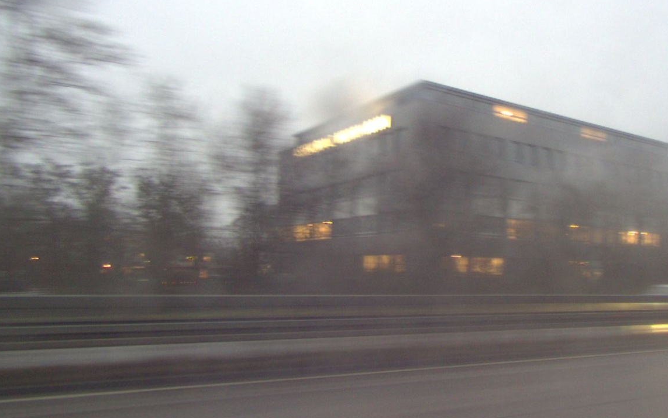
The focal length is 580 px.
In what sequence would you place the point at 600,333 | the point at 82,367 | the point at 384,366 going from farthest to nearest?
the point at 600,333 > the point at 384,366 > the point at 82,367

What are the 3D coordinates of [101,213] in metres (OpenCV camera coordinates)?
(-13.27, 0.29, 33.98)

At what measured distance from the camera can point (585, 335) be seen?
12674mm

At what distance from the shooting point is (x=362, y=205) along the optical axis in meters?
63.3

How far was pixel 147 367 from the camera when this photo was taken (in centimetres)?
838

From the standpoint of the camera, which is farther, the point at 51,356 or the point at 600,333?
the point at 600,333

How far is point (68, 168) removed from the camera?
3017 centimetres

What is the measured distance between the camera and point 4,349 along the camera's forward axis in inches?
315

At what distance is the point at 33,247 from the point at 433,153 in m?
21.4

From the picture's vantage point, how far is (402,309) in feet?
38.0

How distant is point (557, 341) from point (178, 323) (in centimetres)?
801

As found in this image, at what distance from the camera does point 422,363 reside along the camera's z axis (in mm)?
9707

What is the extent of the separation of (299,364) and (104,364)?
292cm

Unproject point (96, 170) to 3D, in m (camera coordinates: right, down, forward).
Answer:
(-12.96, -2.00, 32.78)

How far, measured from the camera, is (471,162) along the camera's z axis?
37.4m

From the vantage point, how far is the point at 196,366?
28.5ft

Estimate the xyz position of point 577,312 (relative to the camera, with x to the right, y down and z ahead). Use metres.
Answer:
(5.61, 2.27, 12.86)

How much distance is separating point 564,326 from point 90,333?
33.7 feet

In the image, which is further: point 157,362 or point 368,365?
point 368,365

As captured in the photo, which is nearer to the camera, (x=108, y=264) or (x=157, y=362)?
(x=157, y=362)

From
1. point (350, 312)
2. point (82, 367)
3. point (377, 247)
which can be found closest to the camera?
point (82, 367)

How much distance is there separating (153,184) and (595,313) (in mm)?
28044

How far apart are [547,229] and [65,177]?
29444 mm
